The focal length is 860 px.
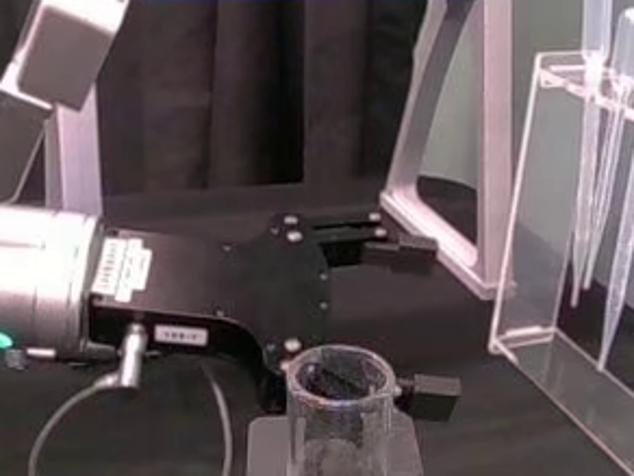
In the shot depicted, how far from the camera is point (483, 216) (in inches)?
23.59

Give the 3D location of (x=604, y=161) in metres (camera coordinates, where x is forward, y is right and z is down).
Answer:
(0.474, 0.158, -0.042)

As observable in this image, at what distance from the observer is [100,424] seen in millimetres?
462

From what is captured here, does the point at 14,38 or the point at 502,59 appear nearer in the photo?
the point at 502,59

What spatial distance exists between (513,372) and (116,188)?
2.465ft

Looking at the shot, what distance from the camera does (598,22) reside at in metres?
0.449

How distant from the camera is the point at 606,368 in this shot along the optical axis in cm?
53.7

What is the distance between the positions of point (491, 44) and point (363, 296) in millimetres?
192

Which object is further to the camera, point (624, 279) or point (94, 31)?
point (624, 279)

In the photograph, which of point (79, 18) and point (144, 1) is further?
point (144, 1)

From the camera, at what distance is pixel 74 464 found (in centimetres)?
43.5

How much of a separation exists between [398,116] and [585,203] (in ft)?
1.408

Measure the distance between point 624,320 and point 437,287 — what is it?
125mm

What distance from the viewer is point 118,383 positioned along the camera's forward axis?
0.327 meters

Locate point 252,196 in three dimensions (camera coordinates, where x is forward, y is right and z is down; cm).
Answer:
(74.8, -5.6, -3.7)

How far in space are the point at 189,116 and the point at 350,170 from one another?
0.277 meters

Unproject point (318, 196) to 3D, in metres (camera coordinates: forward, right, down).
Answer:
(0.757, 0.000, -0.037)

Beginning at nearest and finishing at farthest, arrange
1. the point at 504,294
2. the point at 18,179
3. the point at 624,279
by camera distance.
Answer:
the point at 18,179 < the point at 624,279 < the point at 504,294

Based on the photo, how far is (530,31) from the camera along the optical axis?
3.758 ft

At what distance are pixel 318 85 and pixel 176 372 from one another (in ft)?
1.519

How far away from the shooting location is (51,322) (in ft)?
1.102

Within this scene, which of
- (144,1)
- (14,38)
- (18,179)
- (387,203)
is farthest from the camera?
(14,38)

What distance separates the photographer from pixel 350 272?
24.89 inches
